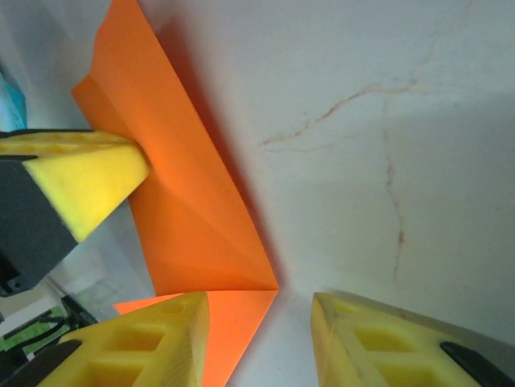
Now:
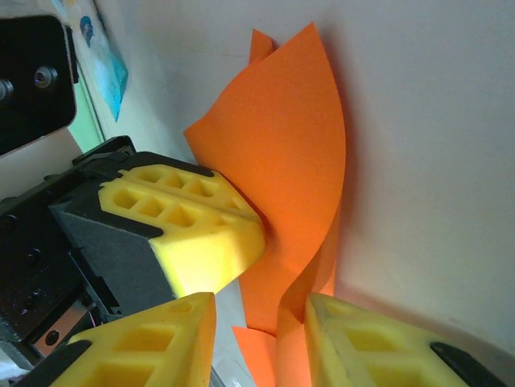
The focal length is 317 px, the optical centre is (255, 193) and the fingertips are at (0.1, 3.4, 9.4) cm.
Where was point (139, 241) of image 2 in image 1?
[12, 166]
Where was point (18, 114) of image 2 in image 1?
out of view
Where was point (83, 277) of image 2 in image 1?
out of view
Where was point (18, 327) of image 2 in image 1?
out of view
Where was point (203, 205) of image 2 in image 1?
[80, 143]
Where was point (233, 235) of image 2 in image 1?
[110, 153]
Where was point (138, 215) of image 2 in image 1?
[13, 152]
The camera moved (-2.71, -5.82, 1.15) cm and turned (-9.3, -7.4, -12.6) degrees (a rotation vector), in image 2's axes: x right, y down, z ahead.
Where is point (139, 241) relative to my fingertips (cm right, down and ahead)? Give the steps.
Match in image 1: (12, 166)
Lens distortion: small
Corrected for the turn = (12, 166) rotated by (9.3, 7.4, 12.6) degrees = (80, 71)
Parallax in y = 71 - 241 = -170 px
Pixels from centre = 71 - 193 = -122 px
Depth = (focal length * move down - pixels from centre * move ahead) / parallax = (317 * (-5.82) - (-122) * 1.15) / (-170) = (-1844.94 - (-140.3)) / (-170) = -1704.64 / (-170) = 10.0 cm
Right of the camera = (x - centre x) * depth / focal length = (139 - 255) * 10.0 / 317 = -3.7 cm
Down from the camera = (y - centre y) * depth / focal length = (241 - 193) * 10.0 / 317 = 1.5 cm
Offset = (right, down, depth) - fingertips = (-3.7, 1.5, 10.0) - (0.1, 3.4, 9.4) = (-3.8, -1.9, 0.6) cm
Is that point where the fingertips would close? maybe
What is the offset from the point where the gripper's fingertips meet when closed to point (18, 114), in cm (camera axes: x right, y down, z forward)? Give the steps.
Match in image 1: out of view, so can't triangulate
Depth ≈ 11.3 cm
Right of the camera ≈ -8.6 cm
Down from the camera ≈ -2.9 cm
Offset = (right, down, depth) - fingertips = (-8.6, -2.9, 11.3) - (0.1, 3.4, 9.4) = (-8.7, -6.3, 1.9) cm
Is that point where the fingertips would close? no
